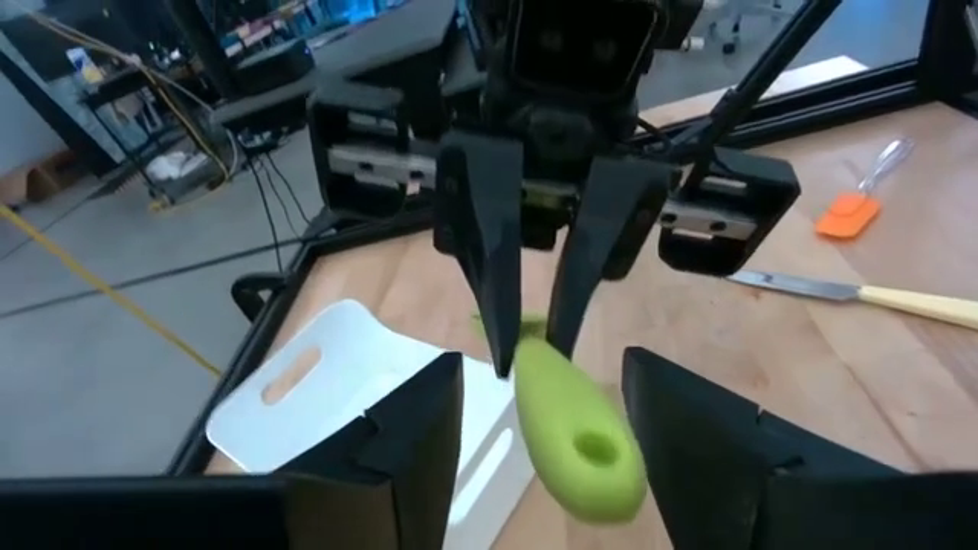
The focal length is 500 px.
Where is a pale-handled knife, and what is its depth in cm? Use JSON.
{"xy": [856, 294], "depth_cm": 34.2}
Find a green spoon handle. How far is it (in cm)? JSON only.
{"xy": [575, 436], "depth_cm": 7.5}
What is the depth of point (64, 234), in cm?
404.6
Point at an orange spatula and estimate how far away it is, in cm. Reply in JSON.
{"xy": [850, 207], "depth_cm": 41.2}
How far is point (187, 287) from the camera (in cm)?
266.9
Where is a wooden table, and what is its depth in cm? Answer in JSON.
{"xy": [763, 344], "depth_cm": 33.9}
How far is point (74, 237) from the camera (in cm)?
396.6
